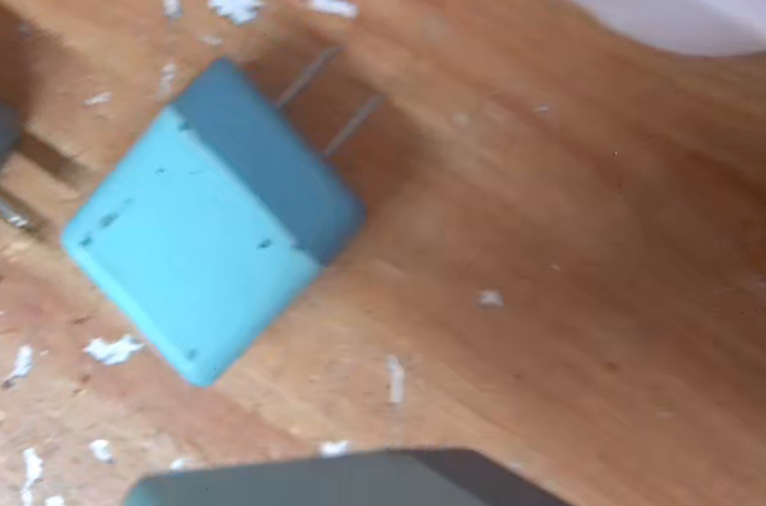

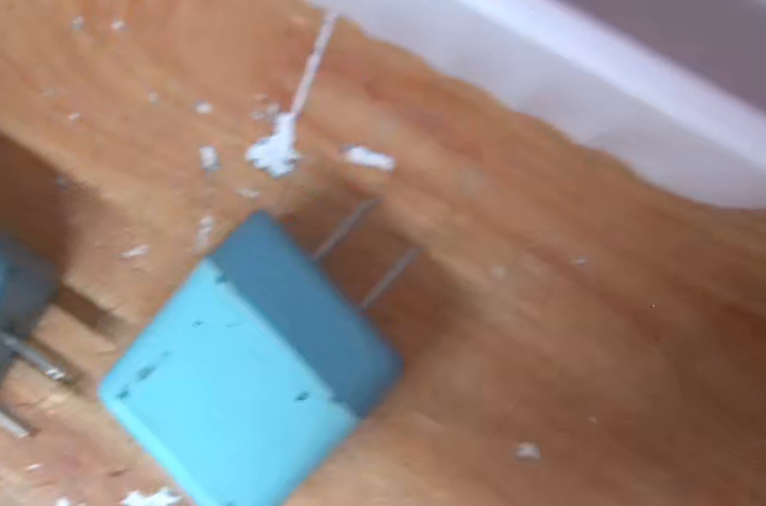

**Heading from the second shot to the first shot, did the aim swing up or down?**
Down

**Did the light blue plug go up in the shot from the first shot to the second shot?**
No

